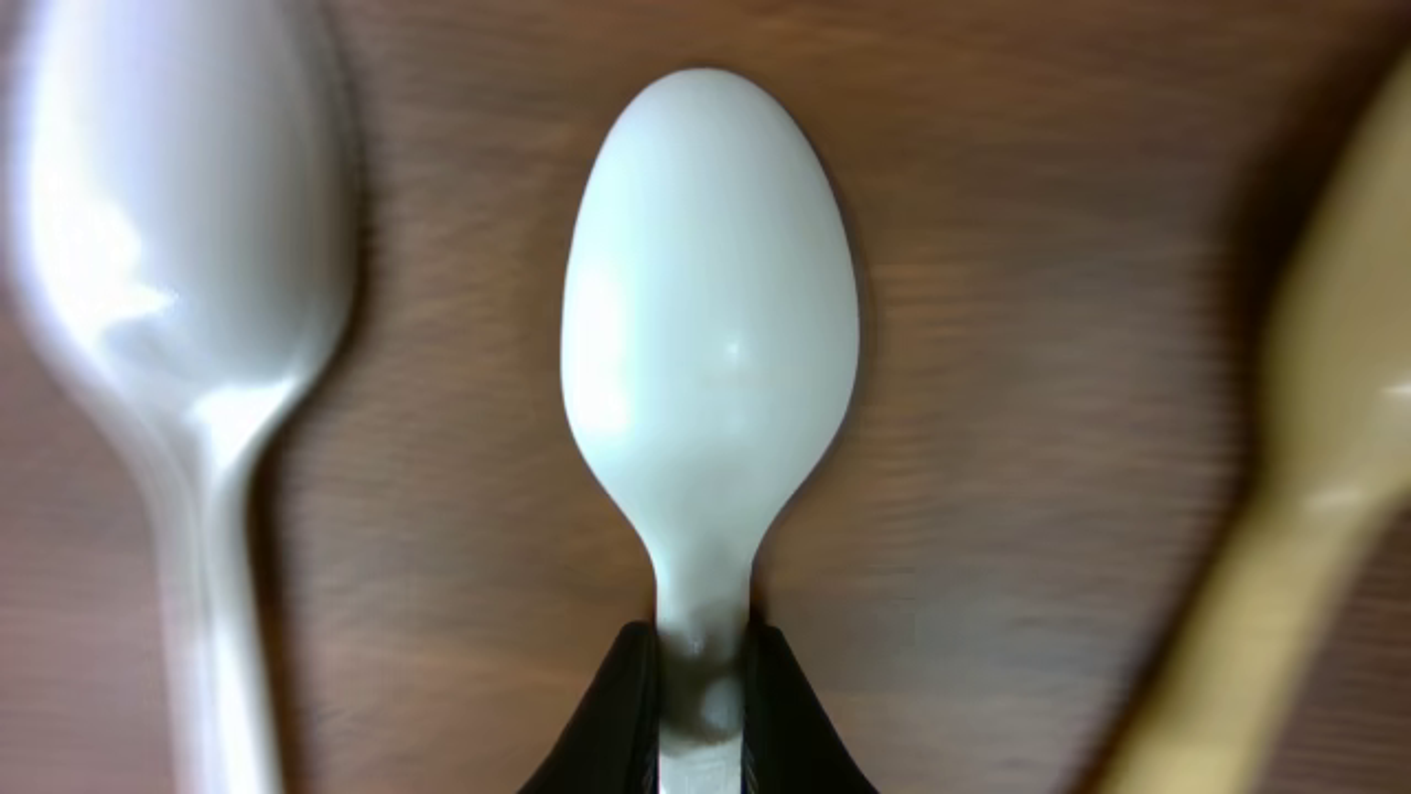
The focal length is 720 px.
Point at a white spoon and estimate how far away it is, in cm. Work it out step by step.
Pixel: (706, 331)
Edge pixels: (572, 431), (836, 431)
Size in the image = 836 - 572 = 264 px
True size ~ 3.1 cm
Depth = focal length * true size / size in the image = 720 * 3.1 / 264 = 8.5 cm
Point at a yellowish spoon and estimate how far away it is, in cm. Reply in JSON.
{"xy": [1304, 442], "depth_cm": 8.5}
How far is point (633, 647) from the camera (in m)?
0.083
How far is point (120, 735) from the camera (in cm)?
10.3
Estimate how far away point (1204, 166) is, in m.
0.078
